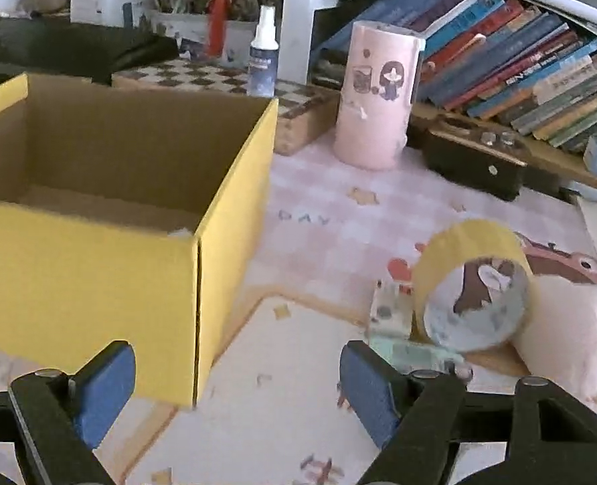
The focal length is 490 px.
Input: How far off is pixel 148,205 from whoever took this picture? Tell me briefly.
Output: Around 44.4 centimeters.
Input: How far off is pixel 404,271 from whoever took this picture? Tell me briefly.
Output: Around 41.7 centimeters.
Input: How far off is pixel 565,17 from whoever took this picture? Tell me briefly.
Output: Around 56.9 centimeters.
